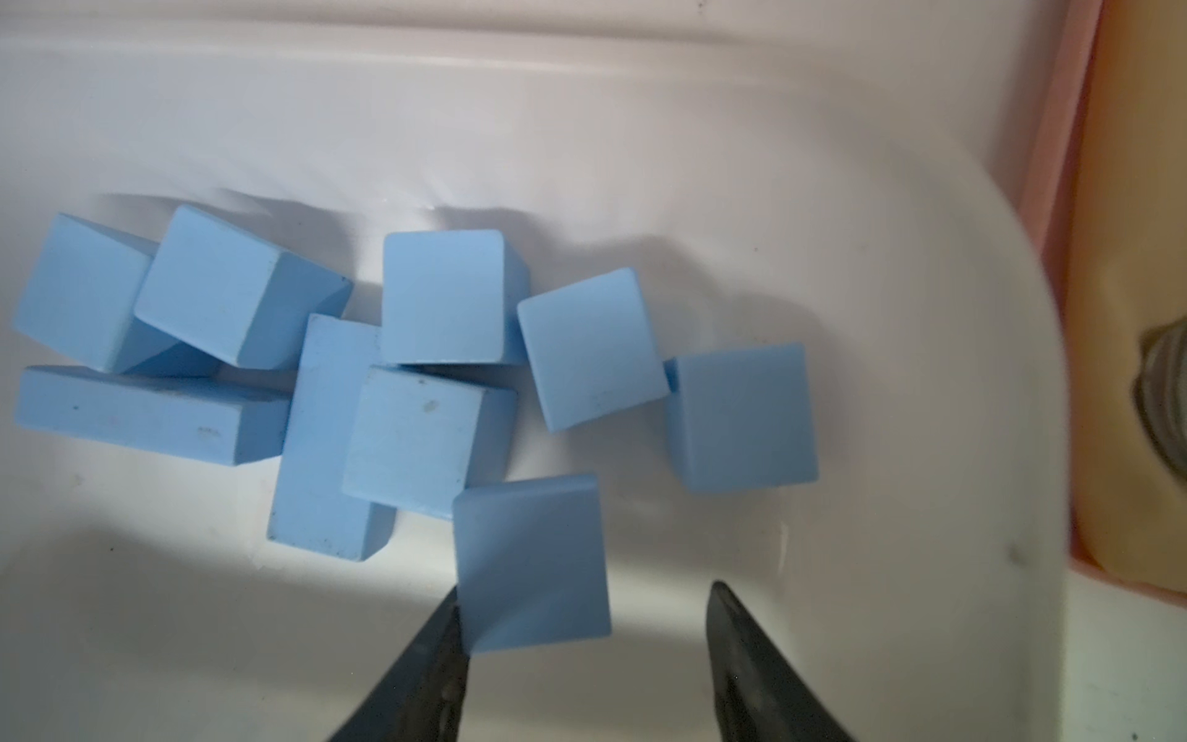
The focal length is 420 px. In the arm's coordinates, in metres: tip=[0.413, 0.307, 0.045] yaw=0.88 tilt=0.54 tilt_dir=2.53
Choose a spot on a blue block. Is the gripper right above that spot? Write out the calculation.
Blue block: pixel (533, 596)
Going straight down, the gripper lands at: (592, 605)
Offset right in the image ≈ -0.011 m
Offset up in the image ≈ 0.009 m
Image right, in the arm's axes = (cos(yaw), sin(yaw)) = (cos(0.88), sin(0.88)) = (0.637, 0.771)
Image up, in the arm's axes = (-sin(yaw), cos(yaw)) = (-0.771, 0.637)
Move = offset right × image right + offset up × image up = -0.011 × (0.637, 0.771) + 0.009 × (-0.771, 0.637) = (-0.014, -0.003) m
Goal = tip + move = (0.413, 0.307) + (-0.014, -0.003) = (0.399, 0.304) m
Distance to move = √((-0.014)² + (-0.003)²) = 0.014 m
Lined up (within 0.02 m)? 0.014 < 0.02, so yes
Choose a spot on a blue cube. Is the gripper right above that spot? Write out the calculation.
Blue cube: pixel (587, 326)
Going straight down, the gripper lands at: (592, 605)
Offset right in the image ≈ -0.002 m
Offset up in the image ≈ 0.061 m
Image right, in the arm's axes = (cos(yaw), sin(yaw)) = (cos(0.88), sin(0.88)) = (0.637, 0.771)
Image up, in the arm's axes = (-sin(yaw), cos(yaw)) = (-0.771, 0.637)
Move = offset right × image right + offset up × image up = -0.002 × (0.637, 0.771) + 0.061 × (-0.771, 0.637) = (-0.048, 0.037) m
Goal = tip + move = (0.413, 0.307) + (-0.048, 0.037) = (0.365, 0.344) m
Distance to move = √((-0.048)² + 0.037²) = 0.061 m
Lined up (within 0.02 m)? 0.061 ≥ 0.02, so no
